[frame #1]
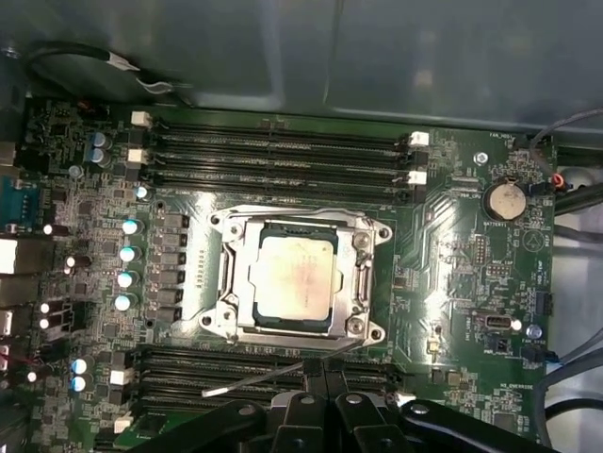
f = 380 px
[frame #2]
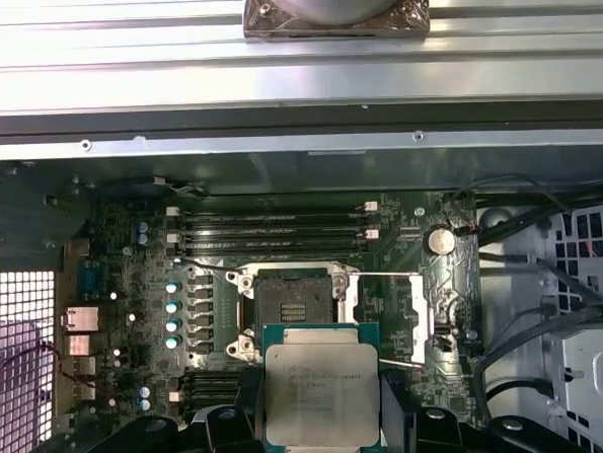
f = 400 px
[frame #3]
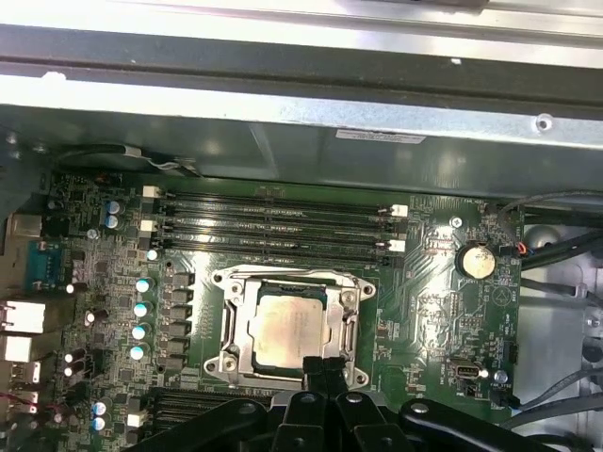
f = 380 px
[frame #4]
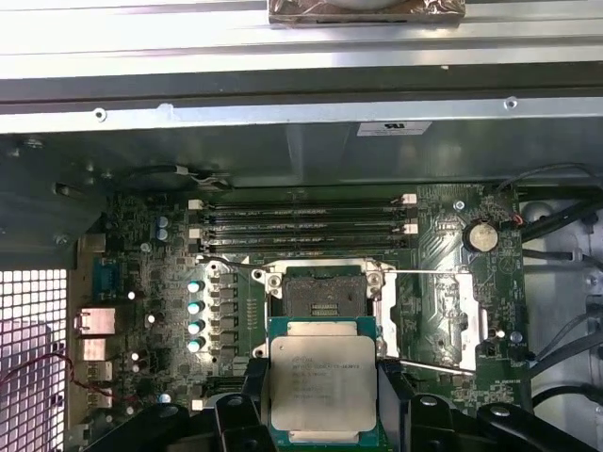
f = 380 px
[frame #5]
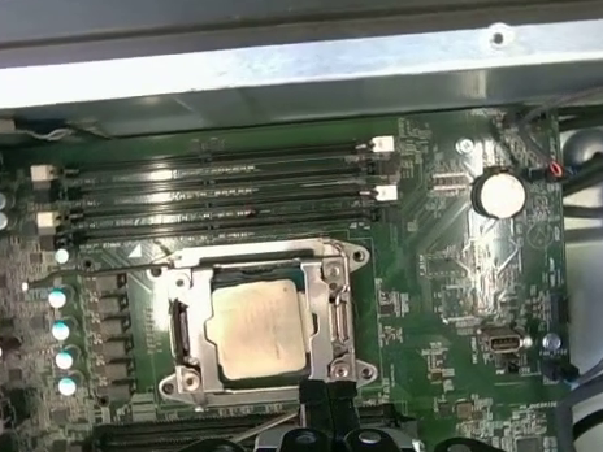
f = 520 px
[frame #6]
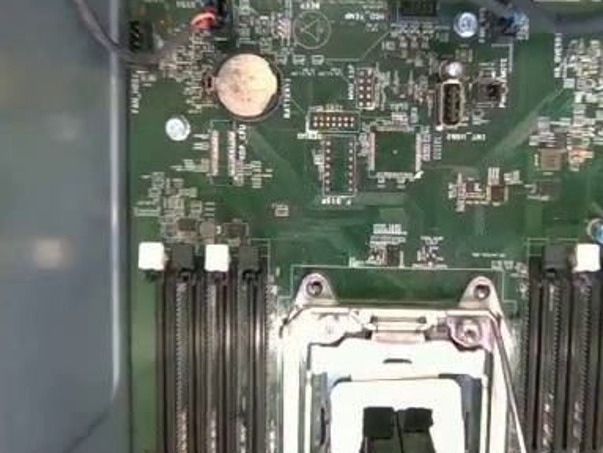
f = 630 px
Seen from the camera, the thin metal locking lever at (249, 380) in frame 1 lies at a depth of 20cm.
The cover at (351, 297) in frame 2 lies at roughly 30cm from the camera.
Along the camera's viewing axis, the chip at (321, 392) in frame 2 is 15cm out.
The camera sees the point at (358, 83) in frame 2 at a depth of 35cm.
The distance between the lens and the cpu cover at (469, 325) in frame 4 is 22cm.
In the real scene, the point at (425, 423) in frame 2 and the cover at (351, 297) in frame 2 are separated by 19cm, point to point.
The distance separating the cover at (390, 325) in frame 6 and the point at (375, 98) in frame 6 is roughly 7cm.
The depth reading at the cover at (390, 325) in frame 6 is 21cm.
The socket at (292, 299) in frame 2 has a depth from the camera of 30cm.
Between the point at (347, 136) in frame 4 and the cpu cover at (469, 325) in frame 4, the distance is 14cm.
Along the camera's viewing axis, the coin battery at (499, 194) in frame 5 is 23cm out.
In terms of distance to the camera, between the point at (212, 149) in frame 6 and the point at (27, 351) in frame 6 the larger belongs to the point at (212, 149) in frame 6.
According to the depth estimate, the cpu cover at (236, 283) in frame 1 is 20cm from the camera.
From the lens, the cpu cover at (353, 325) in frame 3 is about 23cm away.
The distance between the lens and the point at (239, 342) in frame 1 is 21cm.
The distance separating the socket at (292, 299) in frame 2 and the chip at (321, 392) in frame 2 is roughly 15cm.
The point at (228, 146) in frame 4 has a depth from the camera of 19cm.
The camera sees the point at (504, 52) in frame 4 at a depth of 30cm.
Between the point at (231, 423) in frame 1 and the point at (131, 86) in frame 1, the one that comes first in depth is the point at (231, 423) in frame 1.
